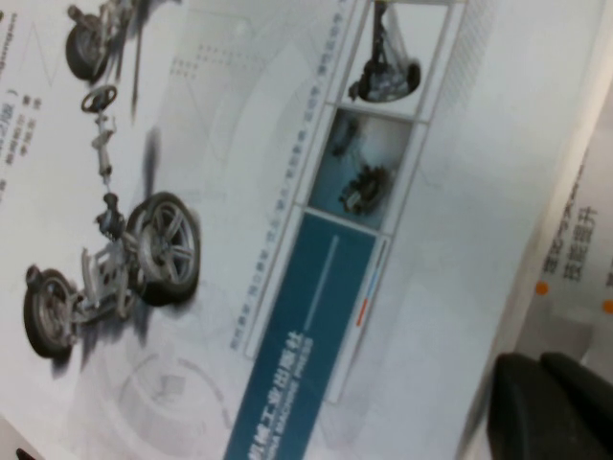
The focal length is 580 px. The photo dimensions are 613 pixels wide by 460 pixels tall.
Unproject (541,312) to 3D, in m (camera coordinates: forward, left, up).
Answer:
(0.129, -0.052, -0.015)

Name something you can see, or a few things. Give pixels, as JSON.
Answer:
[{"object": "cover", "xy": [240, 192]}]

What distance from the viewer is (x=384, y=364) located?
12.9cm

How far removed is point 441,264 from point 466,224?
0.010m

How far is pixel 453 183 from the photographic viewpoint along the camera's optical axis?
0.124 m

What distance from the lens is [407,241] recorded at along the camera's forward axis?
0.128 meters

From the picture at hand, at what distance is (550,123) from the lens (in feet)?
0.378

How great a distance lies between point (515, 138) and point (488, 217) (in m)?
0.017

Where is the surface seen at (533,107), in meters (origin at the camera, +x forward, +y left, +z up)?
(0.117, -0.046, 0.027)

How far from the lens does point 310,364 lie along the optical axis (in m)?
0.139

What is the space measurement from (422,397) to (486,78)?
0.068 meters

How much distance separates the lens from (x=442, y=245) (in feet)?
0.407

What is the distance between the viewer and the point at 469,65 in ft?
0.408

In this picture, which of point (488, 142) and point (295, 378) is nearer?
point (488, 142)

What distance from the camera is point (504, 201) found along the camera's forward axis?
11.9 centimetres

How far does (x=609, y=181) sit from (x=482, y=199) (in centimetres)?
2.9

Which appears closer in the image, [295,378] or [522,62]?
[522,62]
